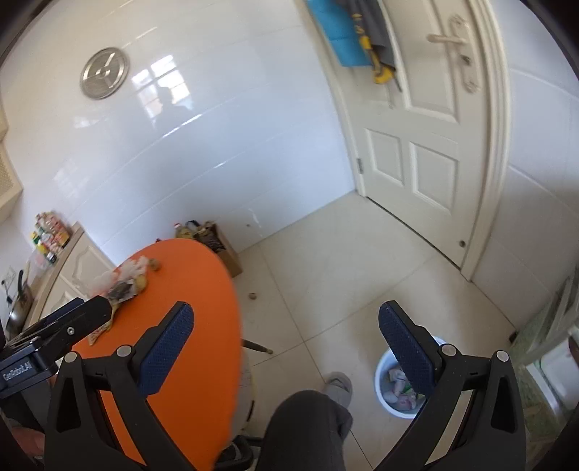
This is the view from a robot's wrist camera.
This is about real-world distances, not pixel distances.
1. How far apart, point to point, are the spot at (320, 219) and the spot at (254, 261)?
52 cm
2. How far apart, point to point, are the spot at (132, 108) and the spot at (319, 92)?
106 cm
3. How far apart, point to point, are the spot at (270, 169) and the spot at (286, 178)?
13 cm
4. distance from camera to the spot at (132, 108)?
82 cm
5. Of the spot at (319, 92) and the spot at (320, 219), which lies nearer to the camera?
The spot at (319, 92)
